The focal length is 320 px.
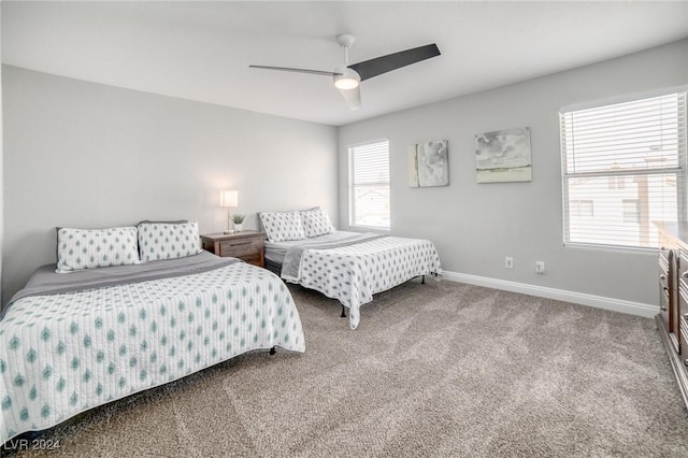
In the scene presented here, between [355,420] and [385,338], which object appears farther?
[385,338]

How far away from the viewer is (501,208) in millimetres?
3887

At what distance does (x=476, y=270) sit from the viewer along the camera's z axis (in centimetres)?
414

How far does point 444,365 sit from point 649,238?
242cm

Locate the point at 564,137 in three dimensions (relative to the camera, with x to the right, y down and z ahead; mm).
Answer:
(2329, -969, 3412)

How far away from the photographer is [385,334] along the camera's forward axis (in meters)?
2.74

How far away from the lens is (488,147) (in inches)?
154

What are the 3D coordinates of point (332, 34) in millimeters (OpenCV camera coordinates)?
(-88, -1512, 2521)

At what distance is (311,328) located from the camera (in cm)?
292

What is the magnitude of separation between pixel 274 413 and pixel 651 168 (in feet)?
12.2

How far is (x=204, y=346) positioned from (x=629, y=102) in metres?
4.16

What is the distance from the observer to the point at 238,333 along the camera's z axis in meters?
2.19

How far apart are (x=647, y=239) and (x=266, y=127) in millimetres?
4634

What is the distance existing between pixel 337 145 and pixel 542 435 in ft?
16.4

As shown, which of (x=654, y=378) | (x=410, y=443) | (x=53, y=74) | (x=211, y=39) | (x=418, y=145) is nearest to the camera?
(x=410, y=443)

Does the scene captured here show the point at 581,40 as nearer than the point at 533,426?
No

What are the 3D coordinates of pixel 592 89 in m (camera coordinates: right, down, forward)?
(2.45, -1.37, 3.18)

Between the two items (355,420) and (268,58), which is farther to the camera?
(268,58)

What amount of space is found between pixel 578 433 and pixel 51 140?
15.5ft

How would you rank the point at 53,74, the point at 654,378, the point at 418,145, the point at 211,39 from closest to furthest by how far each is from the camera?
the point at 654,378 → the point at 211,39 → the point at 53,74 → the point at 418,145

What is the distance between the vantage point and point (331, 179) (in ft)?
18.8

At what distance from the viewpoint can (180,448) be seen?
1516 mm

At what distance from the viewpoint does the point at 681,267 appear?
187cm
